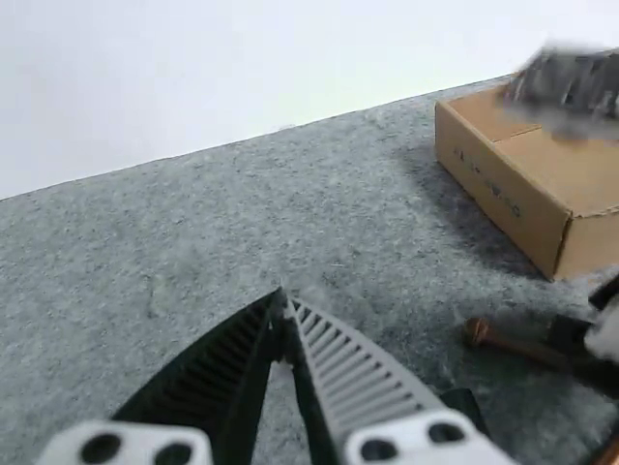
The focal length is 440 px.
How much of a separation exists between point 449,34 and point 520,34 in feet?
0.27

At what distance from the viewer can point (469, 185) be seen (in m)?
0.32

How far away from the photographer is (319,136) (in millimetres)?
417

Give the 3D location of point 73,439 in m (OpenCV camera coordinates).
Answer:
(-0.038, 0.033, 0.071)

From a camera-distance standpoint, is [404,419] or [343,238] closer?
[404,419]

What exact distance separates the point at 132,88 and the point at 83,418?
32.8 centimetres

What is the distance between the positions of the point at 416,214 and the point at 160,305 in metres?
0.18

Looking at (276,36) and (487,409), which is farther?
(276,36)

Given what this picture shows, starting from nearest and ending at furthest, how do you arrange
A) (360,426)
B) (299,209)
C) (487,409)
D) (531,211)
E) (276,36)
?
1. (360,426)
2. (487,409)
3. (531,211)
4. (299,209)
5. (276,36)

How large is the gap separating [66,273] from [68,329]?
0.06m

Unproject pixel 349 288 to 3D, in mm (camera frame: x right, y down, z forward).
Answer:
(24, 33, 264)

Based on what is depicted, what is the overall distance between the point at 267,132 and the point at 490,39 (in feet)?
0.86

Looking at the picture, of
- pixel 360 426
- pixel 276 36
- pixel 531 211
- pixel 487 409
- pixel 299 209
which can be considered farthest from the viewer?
pixel 276 36

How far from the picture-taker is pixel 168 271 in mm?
306

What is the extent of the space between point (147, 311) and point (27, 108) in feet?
0.95

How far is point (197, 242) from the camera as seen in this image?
12.78 inches

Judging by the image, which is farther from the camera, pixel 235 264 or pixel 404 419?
pixel 235 264

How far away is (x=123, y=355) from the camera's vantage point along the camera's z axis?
0.844ft

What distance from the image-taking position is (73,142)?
459 mm

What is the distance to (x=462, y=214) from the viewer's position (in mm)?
296

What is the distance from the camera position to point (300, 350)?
0.11m

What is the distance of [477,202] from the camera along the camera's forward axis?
305 mm

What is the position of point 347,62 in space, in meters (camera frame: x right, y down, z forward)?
(0.041, -0.182, 0.465)
